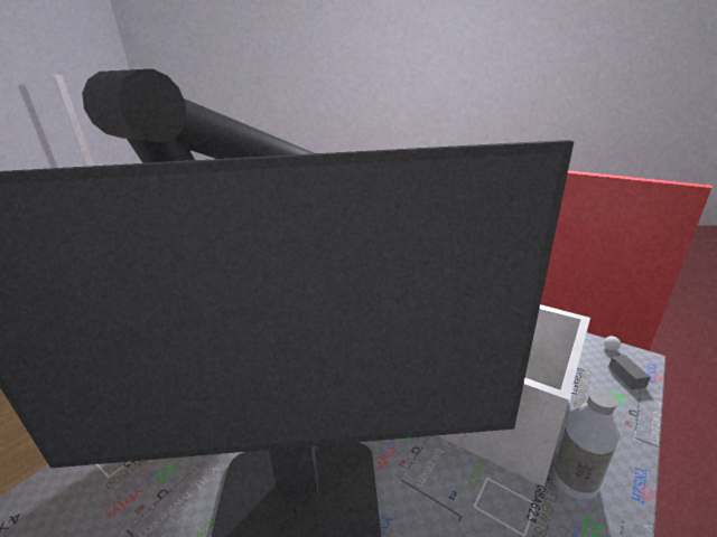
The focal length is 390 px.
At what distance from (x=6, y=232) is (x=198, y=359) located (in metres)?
0.203

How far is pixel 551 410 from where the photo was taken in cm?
50.1

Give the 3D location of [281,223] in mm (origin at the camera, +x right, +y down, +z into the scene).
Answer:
(-69, -41, 356)

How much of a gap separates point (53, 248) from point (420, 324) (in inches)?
13.92

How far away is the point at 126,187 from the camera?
13.06 inches

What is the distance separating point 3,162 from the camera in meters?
2.130

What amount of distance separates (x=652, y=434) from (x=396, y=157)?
63.7 cm

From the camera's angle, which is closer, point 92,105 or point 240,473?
point 92,105

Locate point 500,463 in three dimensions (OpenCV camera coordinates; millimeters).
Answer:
(212, 292, 590)

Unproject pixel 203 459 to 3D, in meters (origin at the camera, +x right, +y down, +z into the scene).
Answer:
(-0.245, 0.301, 0.622)

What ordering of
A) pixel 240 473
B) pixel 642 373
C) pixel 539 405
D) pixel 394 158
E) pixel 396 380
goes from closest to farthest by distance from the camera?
pixel 394 158, pixel 396 380, pixel 539 405, pixel 240 473, pixel 642 373

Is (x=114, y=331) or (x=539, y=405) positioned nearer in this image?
(x=114, y=331)

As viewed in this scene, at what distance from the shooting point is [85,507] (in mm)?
561

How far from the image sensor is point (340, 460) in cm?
60.0

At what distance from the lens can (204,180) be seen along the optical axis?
33.3cm

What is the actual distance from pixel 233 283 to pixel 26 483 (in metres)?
0.538

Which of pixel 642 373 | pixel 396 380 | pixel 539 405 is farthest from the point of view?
pixel 642 373

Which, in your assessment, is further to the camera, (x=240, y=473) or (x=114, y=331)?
(x=240, y=473)

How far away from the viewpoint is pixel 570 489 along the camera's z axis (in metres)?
0.543

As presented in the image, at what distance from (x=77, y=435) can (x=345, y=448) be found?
356 millimetres

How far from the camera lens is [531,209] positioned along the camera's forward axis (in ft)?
1.200

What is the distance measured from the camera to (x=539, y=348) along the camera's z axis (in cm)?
68.5

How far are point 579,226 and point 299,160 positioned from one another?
1028mm
